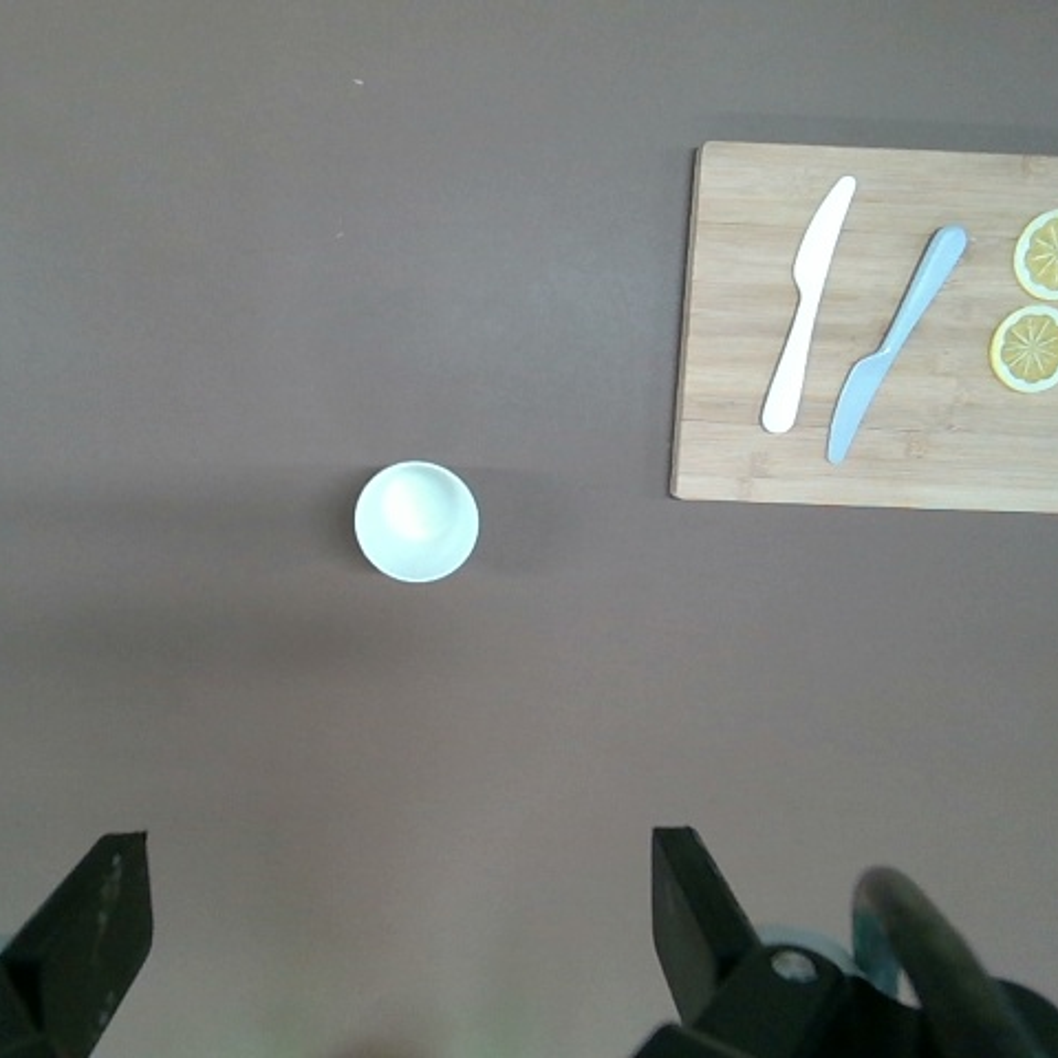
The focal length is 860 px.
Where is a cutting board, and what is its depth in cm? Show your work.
Location: (948, 439)
Edge pixels: (909, 506), (924, 154)
Size in pixels = √((924 − 909)² + (506 − 154)²) = 352 px
True size ≈ 23.9 cm
Depth = focal length × true size / size in pixels = 860 × 23.9 / 352 = 58.4 cm
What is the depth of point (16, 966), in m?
0.113
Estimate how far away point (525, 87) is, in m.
0.564
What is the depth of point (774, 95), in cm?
56.7
